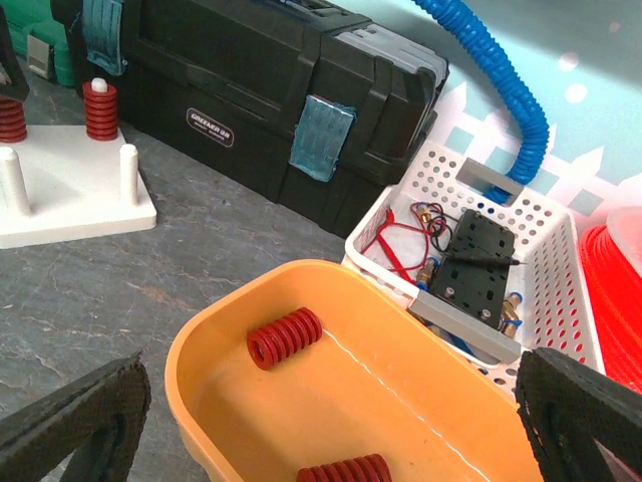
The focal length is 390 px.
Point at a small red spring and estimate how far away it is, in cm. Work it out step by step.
Location: (279, 338)
Edges: (251, 355), (316, 317)
Span in pixels = sqrt((316 - 251)**2 + (355 - 317)**2) = 75 px
Physical span ~ 5.5 cm
Depth = focal length * physical span / span in pixels = 390 * 5.5 / 75 = 28.6 cm
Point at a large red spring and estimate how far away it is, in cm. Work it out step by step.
Location: (101, 95)
Edges: (99, 79), (102, 139)
Span in pixels = sqrt((102 - 99)**2 + (139 - 79)**2) = 60 px
Physical span ~ 5.9 cm
Depth = focal length * physical span / span in pixels = 390 * 5.9 / 60 = 38.4 cm
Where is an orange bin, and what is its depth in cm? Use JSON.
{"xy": [377, 387], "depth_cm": 29.9}
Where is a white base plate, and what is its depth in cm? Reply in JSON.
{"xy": [70, 170], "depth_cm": 35.7}
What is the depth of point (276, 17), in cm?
34.1
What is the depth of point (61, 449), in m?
0.067
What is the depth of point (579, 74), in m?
0.431
